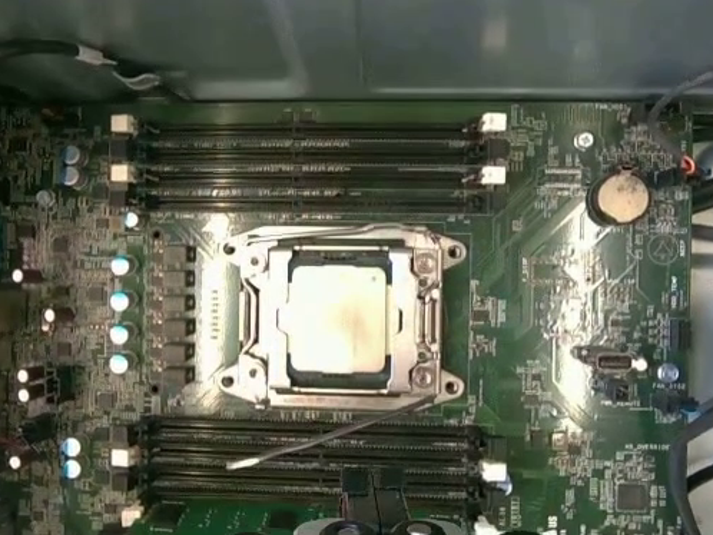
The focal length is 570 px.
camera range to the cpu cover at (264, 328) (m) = 0.23
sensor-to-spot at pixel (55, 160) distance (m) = 0.24
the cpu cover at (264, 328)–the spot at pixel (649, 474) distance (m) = 0.17
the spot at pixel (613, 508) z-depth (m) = 0.23
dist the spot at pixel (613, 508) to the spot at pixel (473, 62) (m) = 0.19
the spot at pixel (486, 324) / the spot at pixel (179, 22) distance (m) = 0.16
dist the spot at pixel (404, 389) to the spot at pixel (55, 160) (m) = 0.18
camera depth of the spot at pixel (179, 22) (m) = 0.18
